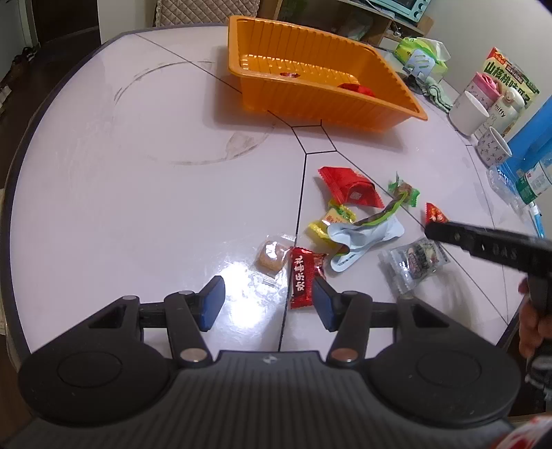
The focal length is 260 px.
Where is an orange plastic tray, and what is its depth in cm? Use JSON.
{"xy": [263, 49], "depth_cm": 36.6}
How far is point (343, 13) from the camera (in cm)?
108.5
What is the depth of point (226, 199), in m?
0.24
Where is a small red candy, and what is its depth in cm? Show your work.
Location: (307, 262)
Opposite edges: (307, 305), (308, 249)
Size in pixels = √((308 − 307)² + (305 − 249)²) = 56 px
Physical size ≈ 4.8 cm
Distance from the camera = focal length × physical size ÷ size in pixels = 260 × 4.8 ÷ 56 = 22.3 cm
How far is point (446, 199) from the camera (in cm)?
32.5
